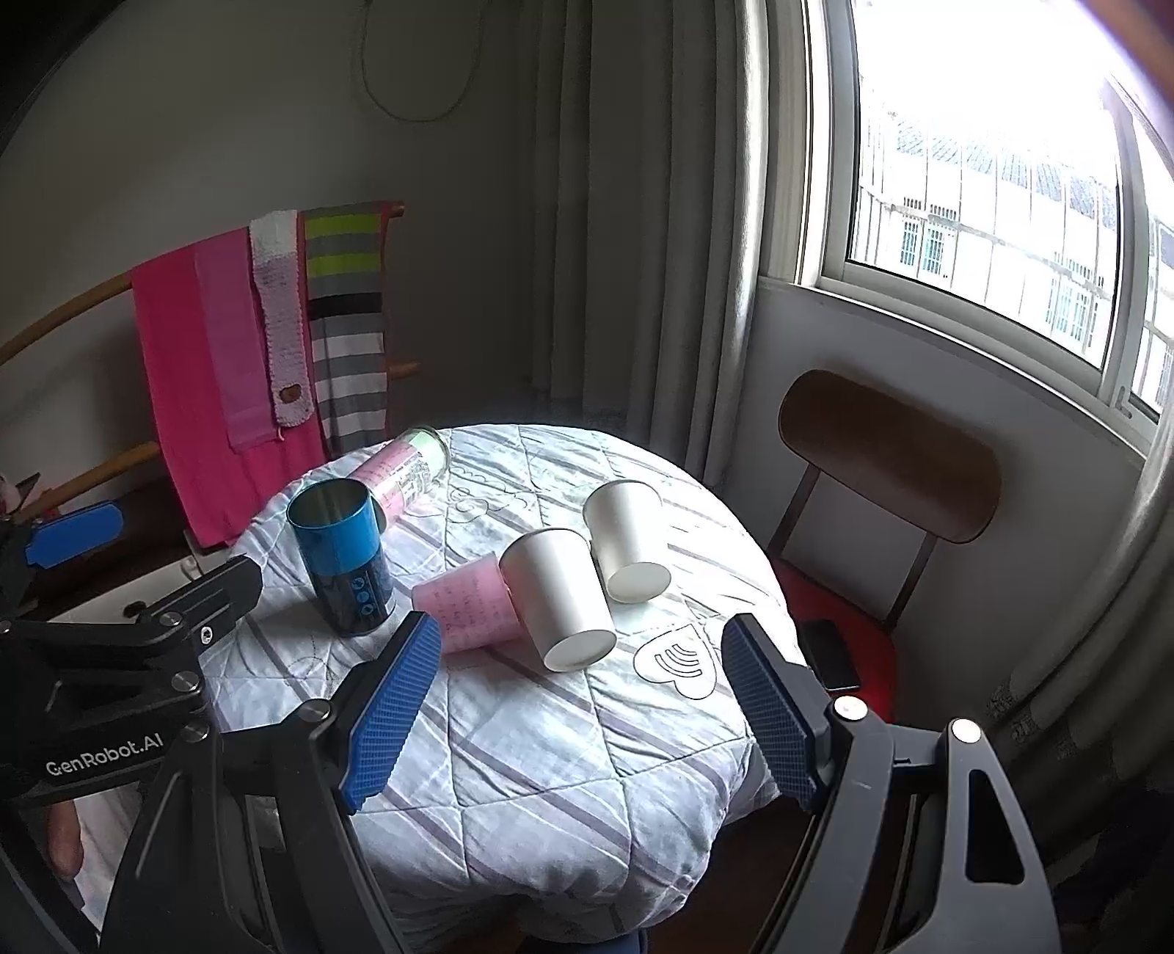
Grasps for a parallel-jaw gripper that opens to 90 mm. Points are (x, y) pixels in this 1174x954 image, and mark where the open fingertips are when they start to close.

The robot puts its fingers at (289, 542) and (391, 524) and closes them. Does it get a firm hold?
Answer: Yes

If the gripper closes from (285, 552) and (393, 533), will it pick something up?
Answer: Yes

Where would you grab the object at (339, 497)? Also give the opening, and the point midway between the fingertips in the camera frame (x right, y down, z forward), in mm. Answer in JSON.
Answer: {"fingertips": [[286, 553], [390, 517]], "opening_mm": 86, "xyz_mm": [-177, 24, 299]}

